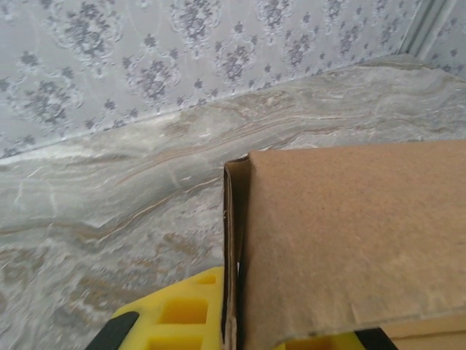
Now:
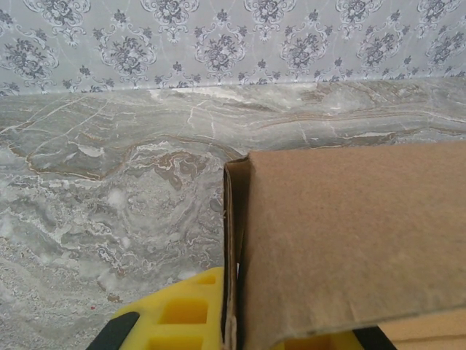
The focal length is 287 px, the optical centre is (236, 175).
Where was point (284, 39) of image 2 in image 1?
[125, 73]
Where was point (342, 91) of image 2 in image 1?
[209, 114]
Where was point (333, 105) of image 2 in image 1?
[202, 132]
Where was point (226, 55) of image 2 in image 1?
[58, 105]
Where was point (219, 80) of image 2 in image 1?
[62, 135]
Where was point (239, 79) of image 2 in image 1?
[87, 127]
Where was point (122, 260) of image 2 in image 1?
out of view
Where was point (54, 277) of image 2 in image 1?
out of view
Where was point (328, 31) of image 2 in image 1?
[173, 55]
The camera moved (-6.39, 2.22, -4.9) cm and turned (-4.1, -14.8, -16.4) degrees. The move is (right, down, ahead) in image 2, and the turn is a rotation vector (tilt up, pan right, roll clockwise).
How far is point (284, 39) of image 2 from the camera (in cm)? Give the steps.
Same point in image 1: (125, 73)
Lens distortion: small
Without the rotation = (125, 73) rotated by (4.1, 14.8, 16.4) degrees = (236, 39)
Disparity in x = 236 − 284 = -48 px
Pixels from centre = 236 − 236 = 0 px
Depth = (focal length × move right − pixels from centre × move ahead) / disparity = (287 × (-6.39) − 0 × (-4.9)) / (-48) = (-1833.93 − 0) / (-48) = -1833.93 / (-48) = 38.2 cm
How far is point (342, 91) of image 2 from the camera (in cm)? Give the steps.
Same point in image 1: (209, 114)
Lens distortion: small
Without the rotation = (209, 114) rotated by (4.1, 14.8, 16.4) degrees = (305, 97)
Disparity in x = 305 − 342 = -37 px
Pixels from centre = 305 − 236 = 69 px
Depth = (focal length × move right − pixels from centre × move ahead) / disparity = (287 × (-6.39) − 69 × (-4.9)) / (-37) = (-1833.93 − (-338.1)) / (-37) = -1495.83 / (-37) = 40.4 cm
